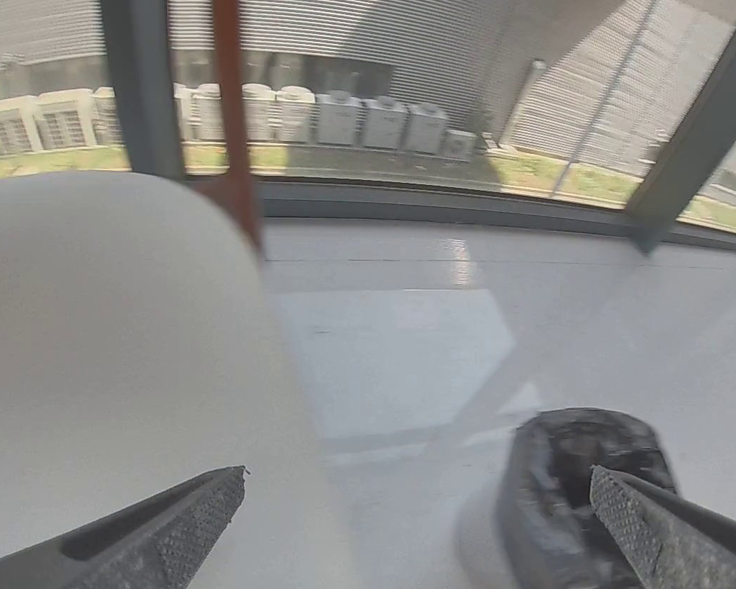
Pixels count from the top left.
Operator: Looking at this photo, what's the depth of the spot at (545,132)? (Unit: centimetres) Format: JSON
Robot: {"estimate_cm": 88.6}
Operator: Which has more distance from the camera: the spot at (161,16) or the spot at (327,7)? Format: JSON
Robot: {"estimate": "spot at (327,7)"}
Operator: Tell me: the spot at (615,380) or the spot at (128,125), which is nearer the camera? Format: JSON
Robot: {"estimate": "spot at (128,125)"}
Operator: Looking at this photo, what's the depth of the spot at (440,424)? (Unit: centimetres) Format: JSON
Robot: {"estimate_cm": 60.8}
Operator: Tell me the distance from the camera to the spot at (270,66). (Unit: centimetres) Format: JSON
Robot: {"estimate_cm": 67.0}
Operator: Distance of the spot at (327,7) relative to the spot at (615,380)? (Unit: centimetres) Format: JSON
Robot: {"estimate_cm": 101.0}
